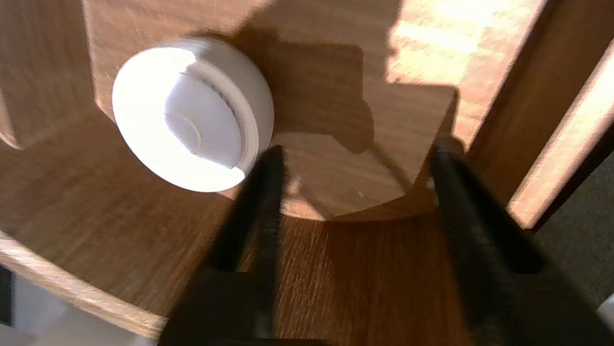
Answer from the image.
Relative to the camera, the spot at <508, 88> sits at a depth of one hundred ninety millimetres.
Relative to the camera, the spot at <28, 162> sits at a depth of two hundred ten millimetres.
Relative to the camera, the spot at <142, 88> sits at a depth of one hundred seventy-seven millimetres.
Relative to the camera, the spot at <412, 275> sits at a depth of two hundred thirteen millimetres.
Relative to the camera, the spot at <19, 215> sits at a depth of one hundred ninety-five millimetres.
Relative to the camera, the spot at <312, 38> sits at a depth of two hundred two millimetres.
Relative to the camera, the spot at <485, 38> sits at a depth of one hundred eighty-four millimetres.
